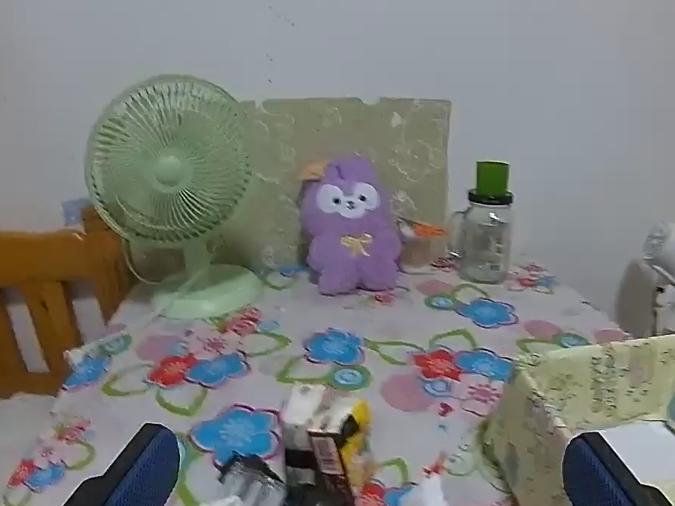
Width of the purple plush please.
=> Maybe 13.0cm.
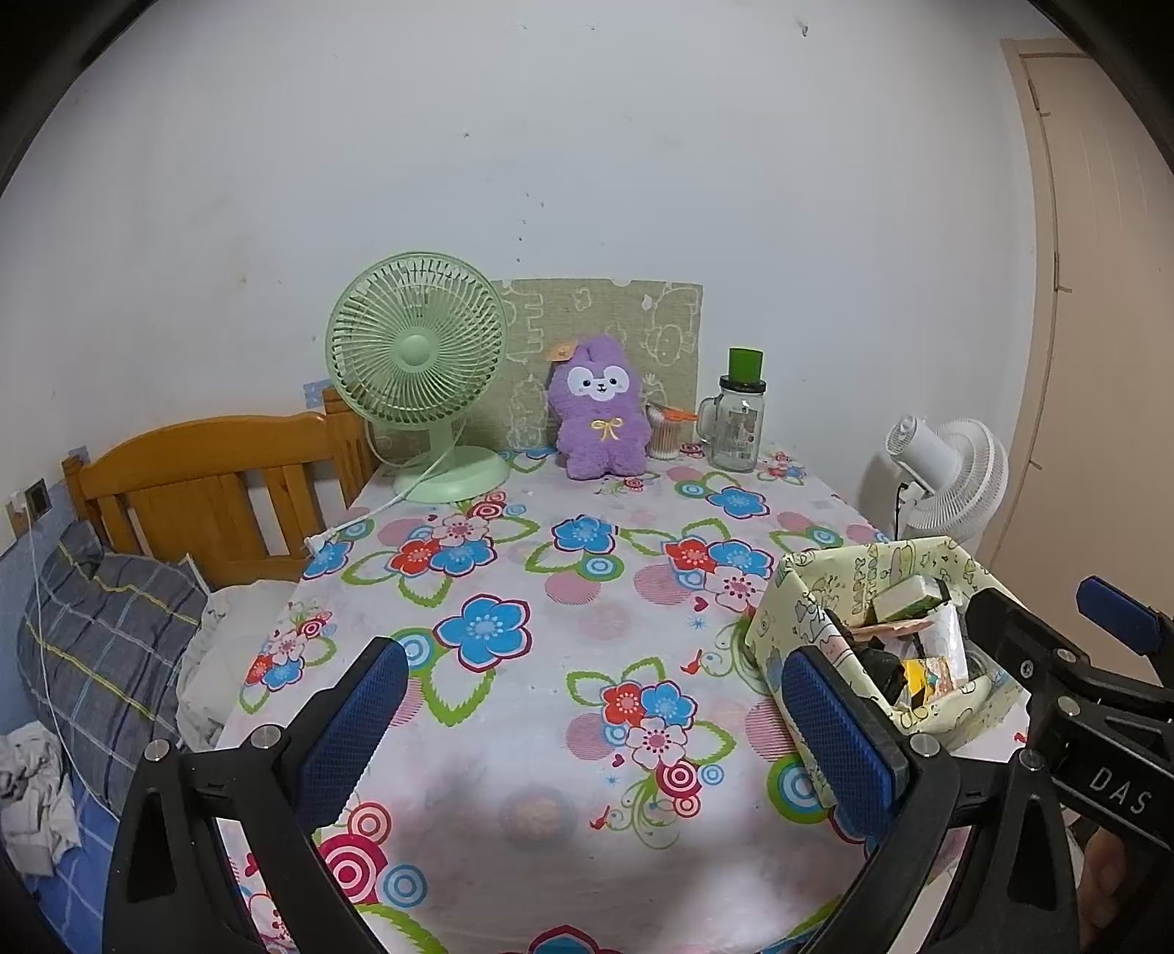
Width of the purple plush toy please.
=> Maybe 12.4cm.
